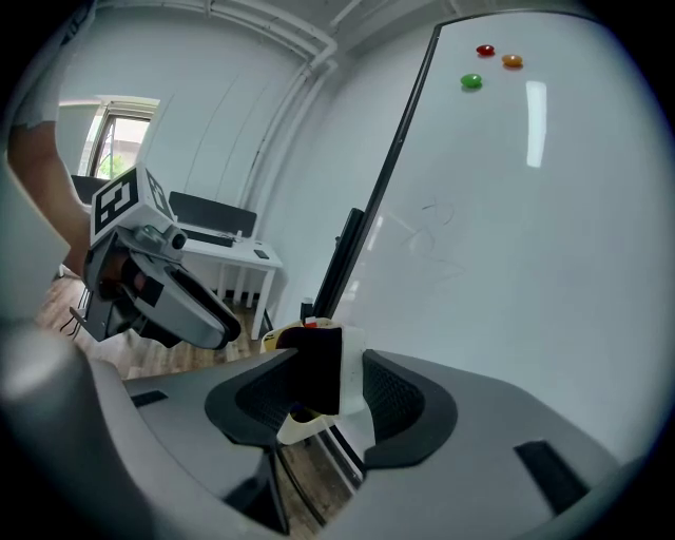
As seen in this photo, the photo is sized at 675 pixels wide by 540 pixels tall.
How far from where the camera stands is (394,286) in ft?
0.542

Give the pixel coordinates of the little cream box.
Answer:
(276, 341)

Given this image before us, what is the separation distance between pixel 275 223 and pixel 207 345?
1.614 m

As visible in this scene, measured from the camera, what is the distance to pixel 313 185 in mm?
1153

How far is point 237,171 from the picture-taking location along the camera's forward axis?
1.163 metres

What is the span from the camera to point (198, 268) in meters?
1.297

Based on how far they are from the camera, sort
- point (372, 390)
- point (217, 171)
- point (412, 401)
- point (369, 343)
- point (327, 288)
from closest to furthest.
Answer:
point (412, 401)
point (372, 390)
point (369, 343)
point (327, 288)
point (217, 171)

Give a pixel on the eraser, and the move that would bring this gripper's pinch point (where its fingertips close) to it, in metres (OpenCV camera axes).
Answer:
(315, 368), offset (-0.006, 0.015, -0.007)

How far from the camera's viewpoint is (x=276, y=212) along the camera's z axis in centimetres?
149.1

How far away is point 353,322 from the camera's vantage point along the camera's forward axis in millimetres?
203

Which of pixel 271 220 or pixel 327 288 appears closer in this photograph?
pixel 327 288

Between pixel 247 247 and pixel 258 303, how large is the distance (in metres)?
0.453

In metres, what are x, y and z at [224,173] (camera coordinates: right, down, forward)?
(-0.993, -0.875, 1.113)

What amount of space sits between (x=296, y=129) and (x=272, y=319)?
1872 mm

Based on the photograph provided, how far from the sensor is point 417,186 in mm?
156

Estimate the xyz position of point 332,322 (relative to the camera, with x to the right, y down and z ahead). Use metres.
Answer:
(-0.004, 0.078, 0.235)

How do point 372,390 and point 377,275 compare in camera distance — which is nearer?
point 372,390

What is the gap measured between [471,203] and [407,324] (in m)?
0.131

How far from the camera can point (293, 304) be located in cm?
112.8
